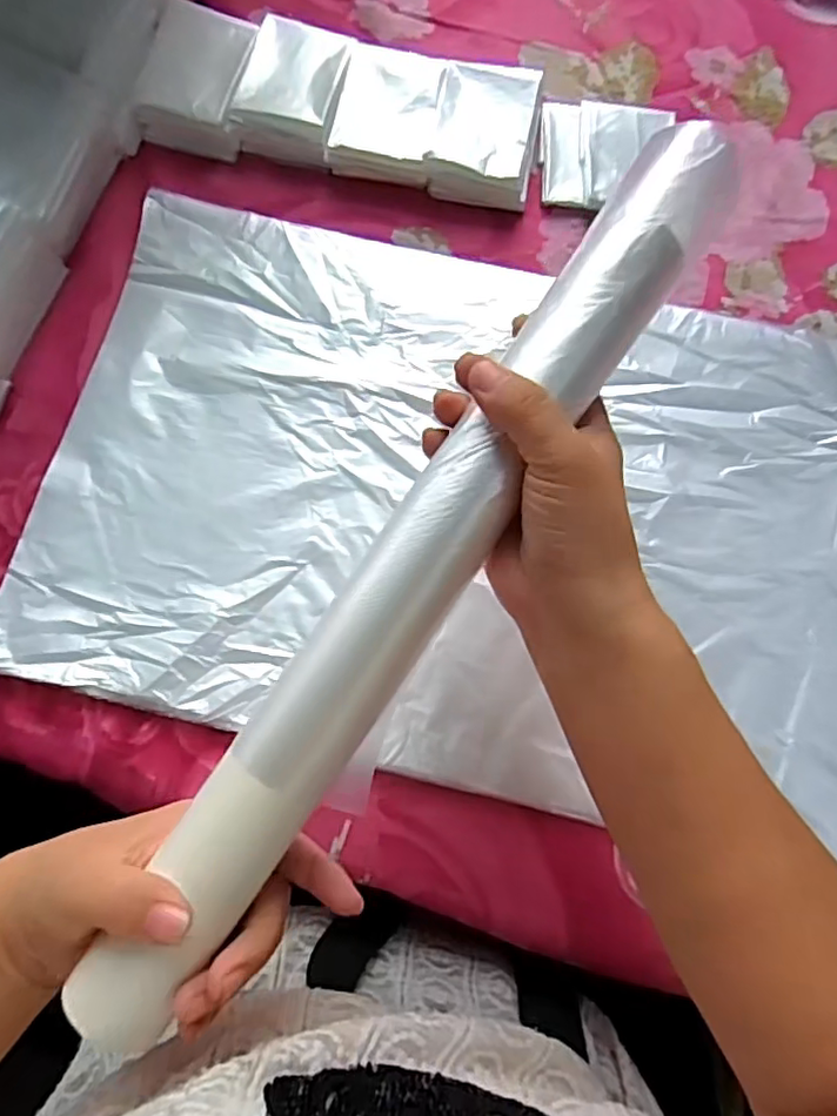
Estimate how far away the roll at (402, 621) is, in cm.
25.6
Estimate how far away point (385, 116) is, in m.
0.431
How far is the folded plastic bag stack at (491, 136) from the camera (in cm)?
44.4
